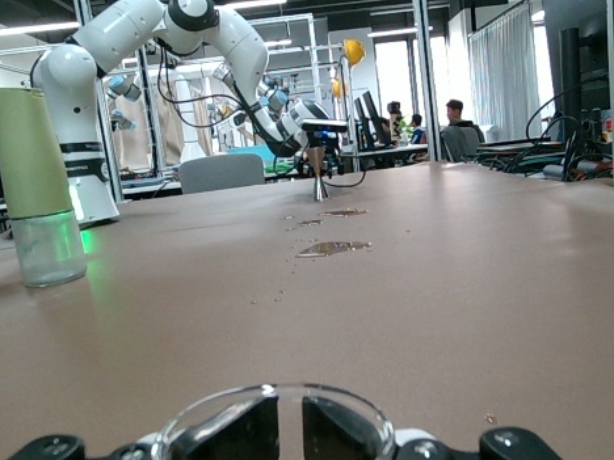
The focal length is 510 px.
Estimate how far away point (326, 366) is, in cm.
30.2
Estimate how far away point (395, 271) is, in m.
0.48
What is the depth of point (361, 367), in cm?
29.6
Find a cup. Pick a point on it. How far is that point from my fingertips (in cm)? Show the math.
Where the fingertips would meet: pixel (293, 401), depth ≈ 16.4 cm
Cup: pixel (261, 456), depth ≈ 13.5 cm
Ahead = object depth − fingertip depth = 13.5 − 16.4 = -2.9 cm
Right of the fingertips ≈ -0.7 cm
Down from the fingertips ≈ 0.4 cm
Straight-line distance = √(ahead² + right² + down²) = √((-2.9)² + (-0.7)² + 0.4²) = 3.0 cm
